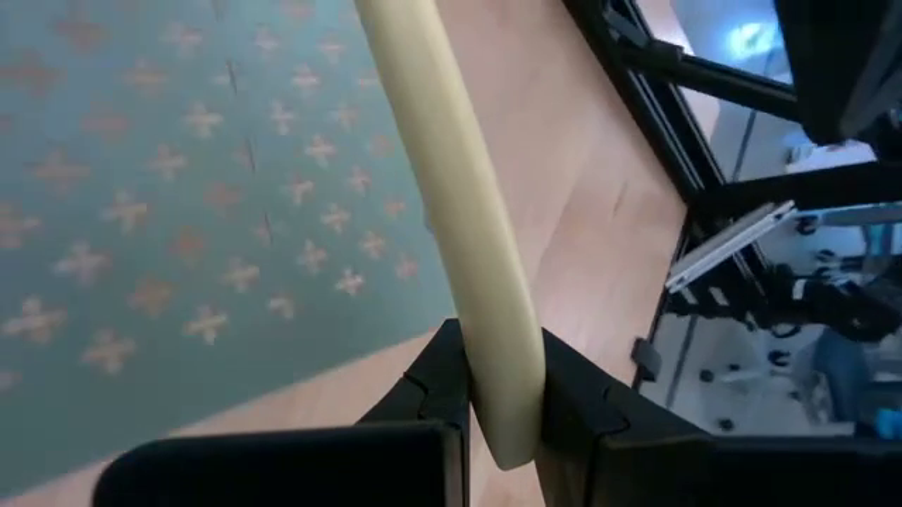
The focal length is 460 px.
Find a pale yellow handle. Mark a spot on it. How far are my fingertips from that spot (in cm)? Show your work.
Where the fingertips would meet: pixel (496, 337), depth ≈ 11.0 cm
Pale yellow handle: pixel (517, 413), depth ≈ 6.8 cm
Forward = object depth - fingertip depth = 6.8 - 11.0 = -4.2 cm
Right of the fingertips ≈ -0.1 cm
Down from the fingertips ≈ 0.4 cm
Total distance = sqrt(forward^2 + right^2 + down^2) = sqrt((-4.2)^2 + (-0.1)^2 + 0.4^2) = 4.2 cm
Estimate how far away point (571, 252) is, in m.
0.406
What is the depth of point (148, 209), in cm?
20.8
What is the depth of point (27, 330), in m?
0.181
